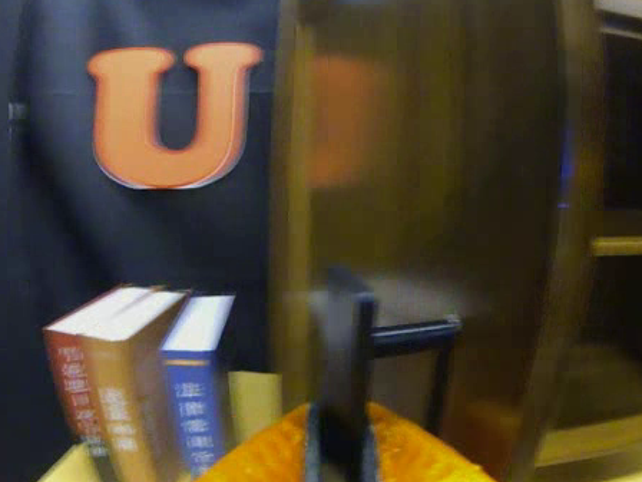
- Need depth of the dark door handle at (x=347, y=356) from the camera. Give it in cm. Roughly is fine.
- approximately 11 cm
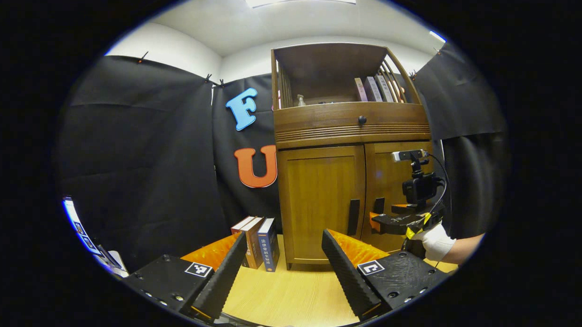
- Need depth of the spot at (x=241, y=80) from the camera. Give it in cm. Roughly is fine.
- approximately 97 cm
